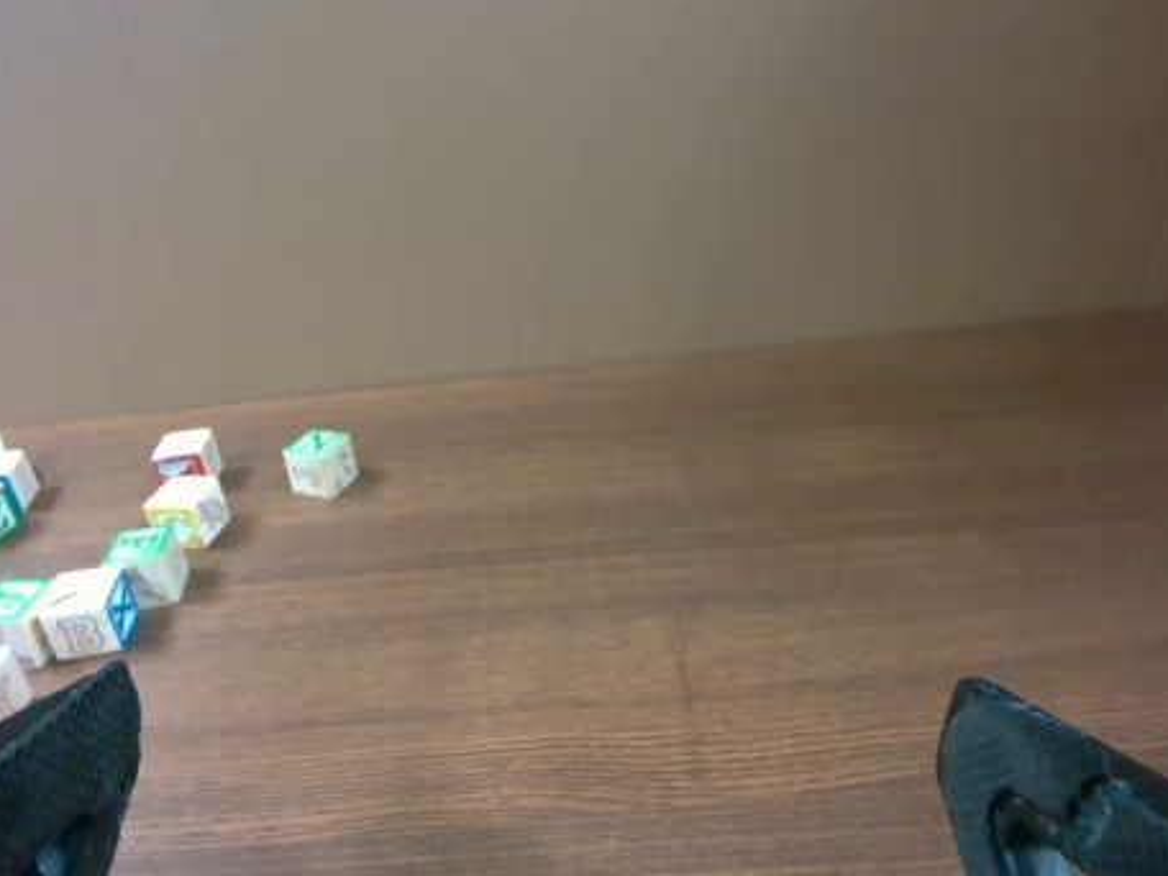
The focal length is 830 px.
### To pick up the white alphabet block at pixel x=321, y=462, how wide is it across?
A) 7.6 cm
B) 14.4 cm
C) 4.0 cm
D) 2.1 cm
C

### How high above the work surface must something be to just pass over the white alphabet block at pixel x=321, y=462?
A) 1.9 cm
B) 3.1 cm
B

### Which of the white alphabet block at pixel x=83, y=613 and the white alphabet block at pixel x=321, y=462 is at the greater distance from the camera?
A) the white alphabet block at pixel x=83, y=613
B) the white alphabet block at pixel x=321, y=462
B

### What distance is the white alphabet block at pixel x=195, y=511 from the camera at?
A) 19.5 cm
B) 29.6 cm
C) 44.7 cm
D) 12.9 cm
C

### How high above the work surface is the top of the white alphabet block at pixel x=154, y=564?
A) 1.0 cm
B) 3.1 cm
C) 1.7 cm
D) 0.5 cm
B

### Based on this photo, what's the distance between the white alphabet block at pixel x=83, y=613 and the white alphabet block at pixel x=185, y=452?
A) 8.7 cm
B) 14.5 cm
B

